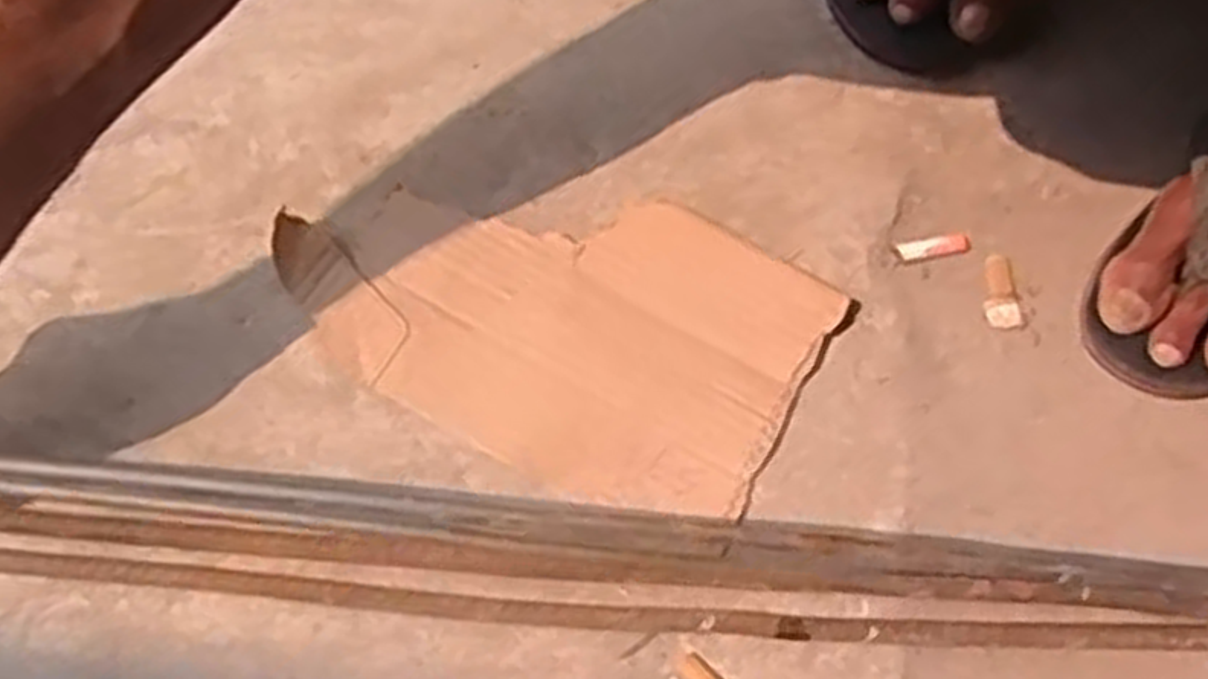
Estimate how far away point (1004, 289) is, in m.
0.614
